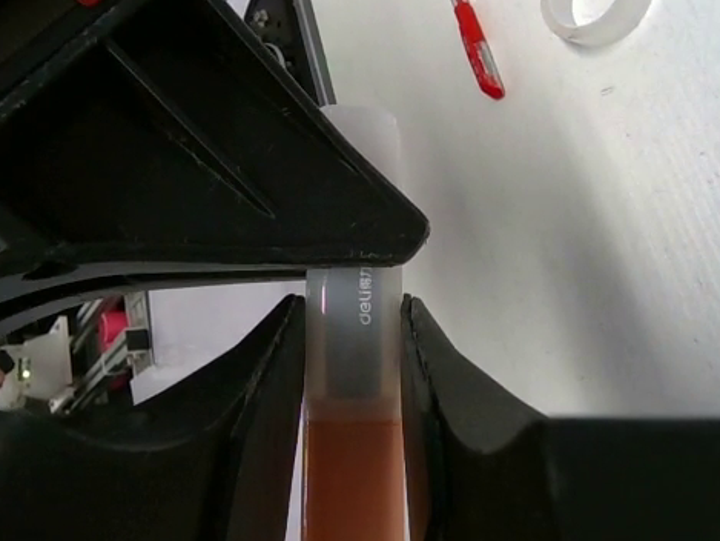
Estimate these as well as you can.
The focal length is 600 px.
Point (679, 11): less than 50 cm from camera? Answer yes or no.
yes
Would point (459, 343) be more than 48 cm from the camera in this shot? Answer yes or no.
no
How far is point (25, 358) away from point (691, 238)? Give it in cm. Reply in plain English.
The distance is about 106.6 cm.
Is the gap between the camera and point (625, 340) smaller than 20 cm? Answer yes or no.
no
Depth reading at point (412, 71)? Give it in cm. Reply in plain English.
I'd say 39.9 cm.
From this vantage point, how far off is point (335, 443)? Give it in cm. Reply in plain English.
Its depth is about 14.2 cm.
